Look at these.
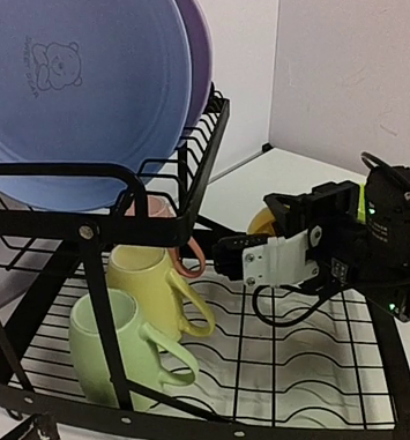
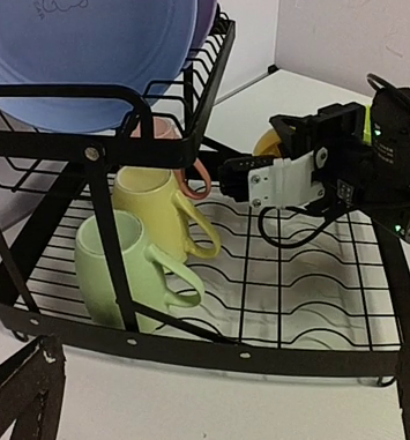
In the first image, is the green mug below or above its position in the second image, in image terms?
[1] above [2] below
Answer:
2
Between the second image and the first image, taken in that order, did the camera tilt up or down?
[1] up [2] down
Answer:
1
